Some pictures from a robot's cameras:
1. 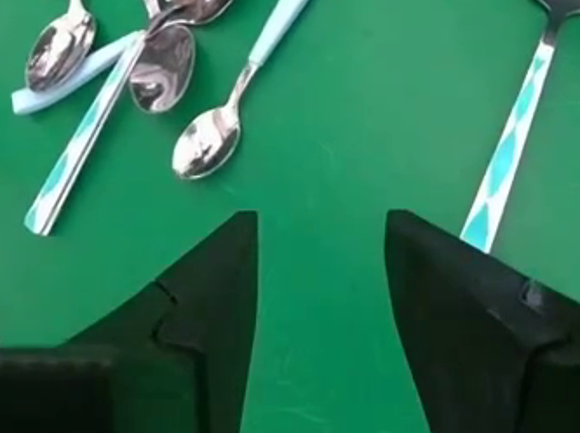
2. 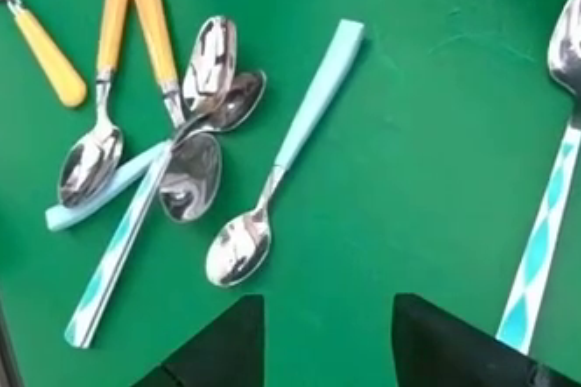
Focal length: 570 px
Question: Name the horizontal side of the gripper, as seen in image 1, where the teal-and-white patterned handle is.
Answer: left

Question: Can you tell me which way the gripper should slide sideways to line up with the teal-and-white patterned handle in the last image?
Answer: left

